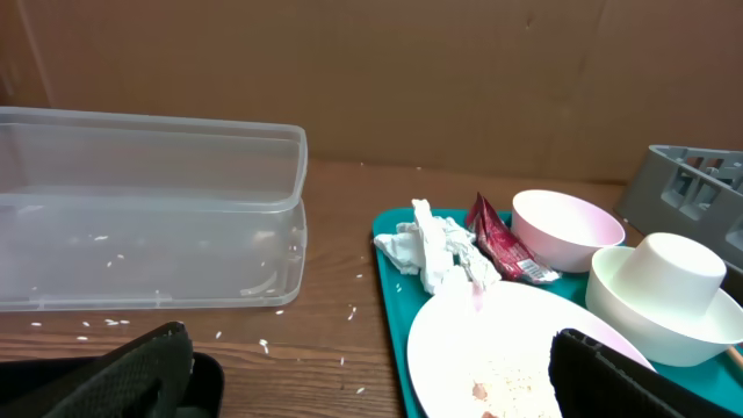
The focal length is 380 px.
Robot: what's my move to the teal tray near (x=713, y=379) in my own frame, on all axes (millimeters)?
right 280, down 188 and forward 145
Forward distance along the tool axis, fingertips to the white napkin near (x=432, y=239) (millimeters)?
223
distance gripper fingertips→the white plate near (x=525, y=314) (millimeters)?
269
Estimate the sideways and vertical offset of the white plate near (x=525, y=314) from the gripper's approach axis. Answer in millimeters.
right 132 and down 150
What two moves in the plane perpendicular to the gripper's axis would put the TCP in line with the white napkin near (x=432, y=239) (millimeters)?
right 54 and down 101
